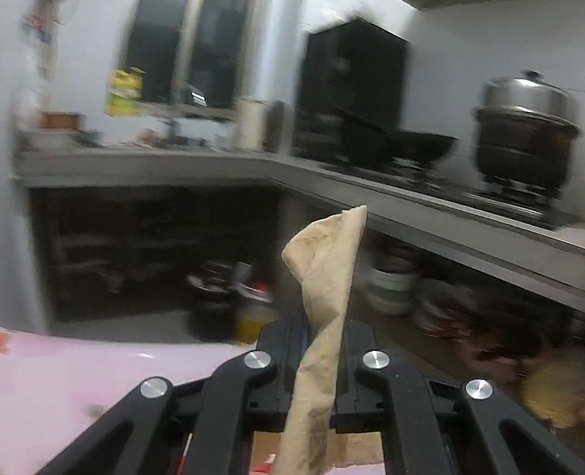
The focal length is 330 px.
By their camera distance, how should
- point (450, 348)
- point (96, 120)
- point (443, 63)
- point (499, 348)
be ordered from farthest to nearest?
1. point (96, 120)
2. point (443, 63)
3. point (450, 348)
4. point (499, 348)

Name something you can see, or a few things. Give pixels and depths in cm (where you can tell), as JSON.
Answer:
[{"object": "steamer pot", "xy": [526, 136], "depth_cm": 55.3}, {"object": "pink table", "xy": [46, 390]}, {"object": "wok", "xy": [402, 147], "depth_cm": 93.4}, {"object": "grey kitchen counter", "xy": [424, 201], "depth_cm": 64.3}, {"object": "crumpled tan paper", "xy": [324, 304], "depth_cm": 9.7}]

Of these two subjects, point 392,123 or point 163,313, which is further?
point 163,313

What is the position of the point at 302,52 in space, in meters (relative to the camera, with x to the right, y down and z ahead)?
(0.036, -0.889, 1.421)

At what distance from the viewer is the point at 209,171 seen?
3.758 ft

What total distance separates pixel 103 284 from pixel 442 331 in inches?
59.27

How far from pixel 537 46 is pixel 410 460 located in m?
1.27

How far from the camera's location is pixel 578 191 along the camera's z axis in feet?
2.13

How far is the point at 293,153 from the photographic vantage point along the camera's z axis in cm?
155.8

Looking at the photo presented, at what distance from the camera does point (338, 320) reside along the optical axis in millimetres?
93

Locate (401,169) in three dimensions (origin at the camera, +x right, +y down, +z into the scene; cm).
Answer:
(34.2, -21.4, 99.0)

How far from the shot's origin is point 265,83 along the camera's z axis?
1677 millimetres

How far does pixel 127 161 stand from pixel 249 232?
800 millimetres

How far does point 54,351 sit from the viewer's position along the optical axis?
474mm

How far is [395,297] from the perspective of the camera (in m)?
0.96

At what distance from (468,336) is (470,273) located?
0.33 metres

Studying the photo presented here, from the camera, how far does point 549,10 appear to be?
669 mm

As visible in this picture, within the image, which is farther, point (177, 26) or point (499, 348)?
point (177, 26)
